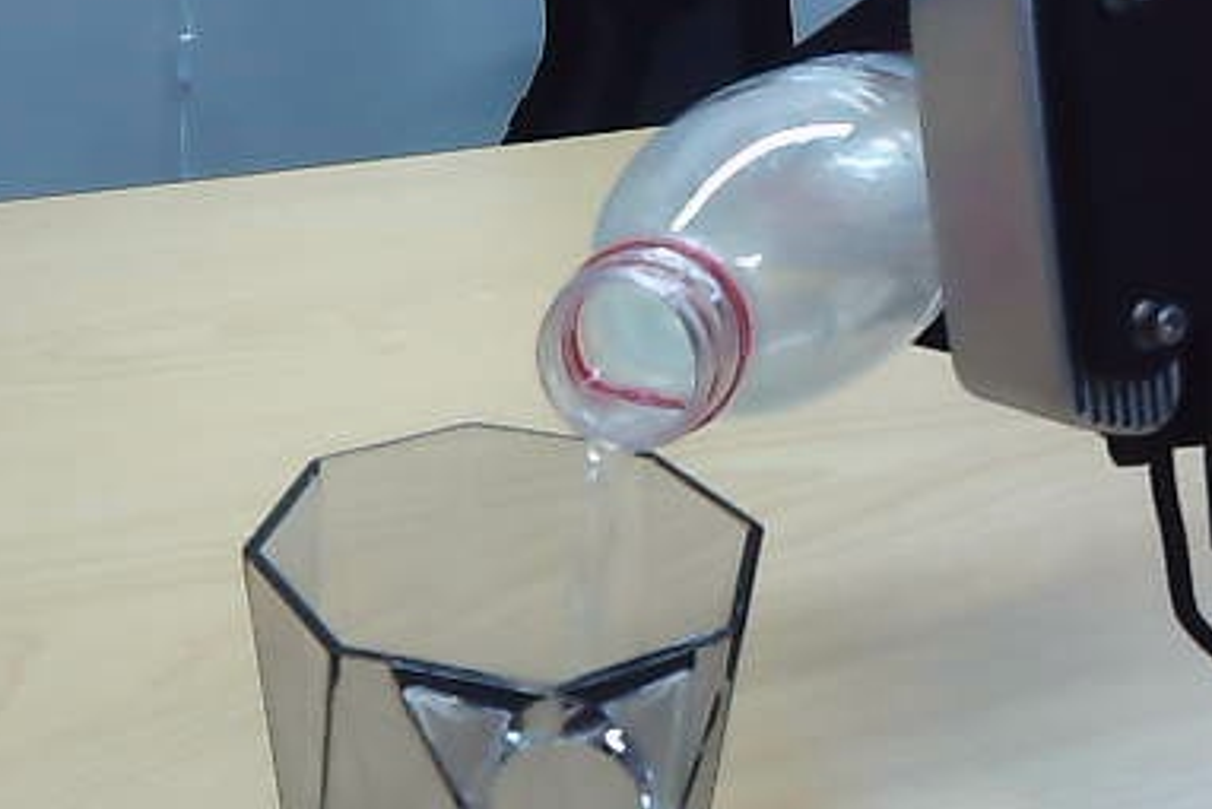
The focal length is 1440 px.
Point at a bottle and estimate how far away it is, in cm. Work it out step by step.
Pixel: (766, 261)
Edge pixels: (692, 110), (785, 403)
Size in the image = √((785 - 692)² + (403 - 110)²) = 307 px
Actual size ≈ 5.4 cm
Depth = focal length × actual size / size in the image = 1440 × 5.4 / 307 = 25.3 cm
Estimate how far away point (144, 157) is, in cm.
183.0
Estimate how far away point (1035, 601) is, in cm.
40.2
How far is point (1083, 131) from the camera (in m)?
0.201
